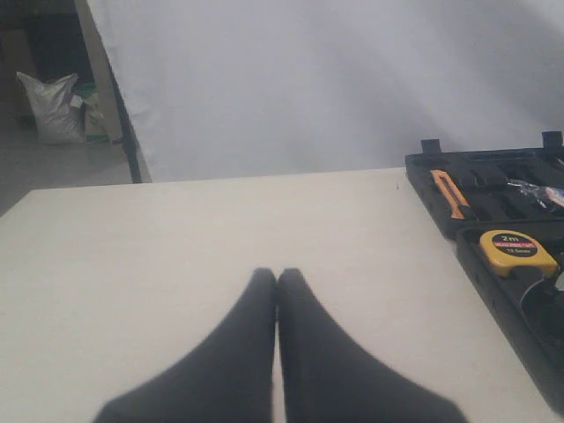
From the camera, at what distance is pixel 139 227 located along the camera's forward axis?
53.7 cm

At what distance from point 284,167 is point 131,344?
41.8cm

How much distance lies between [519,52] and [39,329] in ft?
2.145

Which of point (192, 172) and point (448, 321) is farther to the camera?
point (192, 172)

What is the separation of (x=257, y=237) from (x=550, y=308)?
11.11 inches

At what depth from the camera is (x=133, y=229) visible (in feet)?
1.755

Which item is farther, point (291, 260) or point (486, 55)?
point (486, 55)

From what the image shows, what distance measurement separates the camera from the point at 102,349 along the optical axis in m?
0.419

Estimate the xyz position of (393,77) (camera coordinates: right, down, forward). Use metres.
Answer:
(0.159, -0.162, 0.613)

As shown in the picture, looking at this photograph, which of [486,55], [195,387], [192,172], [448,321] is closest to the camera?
[195,387]

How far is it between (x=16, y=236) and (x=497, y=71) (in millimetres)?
662

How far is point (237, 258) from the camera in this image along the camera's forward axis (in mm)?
466

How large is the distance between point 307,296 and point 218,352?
0.029m

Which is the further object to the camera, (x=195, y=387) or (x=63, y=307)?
(x=63, y=307)

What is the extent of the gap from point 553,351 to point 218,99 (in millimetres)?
535

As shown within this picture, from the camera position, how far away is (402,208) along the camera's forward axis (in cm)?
50.4

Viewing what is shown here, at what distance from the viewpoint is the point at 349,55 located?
1.977 ft

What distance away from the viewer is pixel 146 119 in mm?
723

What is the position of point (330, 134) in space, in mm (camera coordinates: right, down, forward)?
(81, -92, 691)

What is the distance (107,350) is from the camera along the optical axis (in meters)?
0.417

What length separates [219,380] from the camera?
64 mm

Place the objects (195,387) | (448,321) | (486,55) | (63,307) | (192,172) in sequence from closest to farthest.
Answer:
(195,387)
(448,321)
(63,307)
(486,55)
(192,172)

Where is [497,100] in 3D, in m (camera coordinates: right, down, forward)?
(0.304, -0.129, 0.612)
